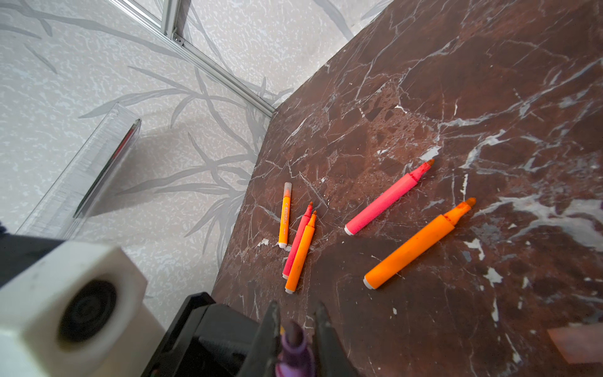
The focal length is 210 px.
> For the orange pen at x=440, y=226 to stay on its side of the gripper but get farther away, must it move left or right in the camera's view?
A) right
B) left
A) right
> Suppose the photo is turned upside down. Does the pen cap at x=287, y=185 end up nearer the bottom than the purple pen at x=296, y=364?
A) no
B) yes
B) yes
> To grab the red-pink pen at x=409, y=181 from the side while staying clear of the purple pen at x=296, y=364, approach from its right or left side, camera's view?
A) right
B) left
A) right
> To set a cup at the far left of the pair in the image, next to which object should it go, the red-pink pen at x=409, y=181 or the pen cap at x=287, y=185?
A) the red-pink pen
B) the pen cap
B) the pen cap
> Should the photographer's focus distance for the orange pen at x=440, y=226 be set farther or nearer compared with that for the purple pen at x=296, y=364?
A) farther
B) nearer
A) farther
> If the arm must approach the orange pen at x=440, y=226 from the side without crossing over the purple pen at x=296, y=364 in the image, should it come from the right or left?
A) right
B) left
A) right
